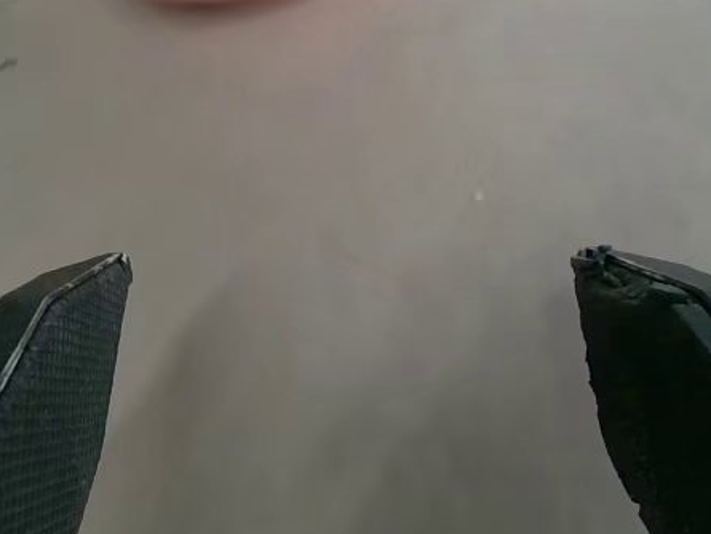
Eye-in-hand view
Point (141, 47) is how far from the camera? A rough figure will do. Write numbers in words.
One hundred ninety-nine millimetres
Give me the range from the camera to point (635, 136). A rough figure will do. Write numbers in words.
One hundred fifty millimetres
Point (449, 192) or point (499, 459): which one is farther away from the camera?
Point (449, 192)
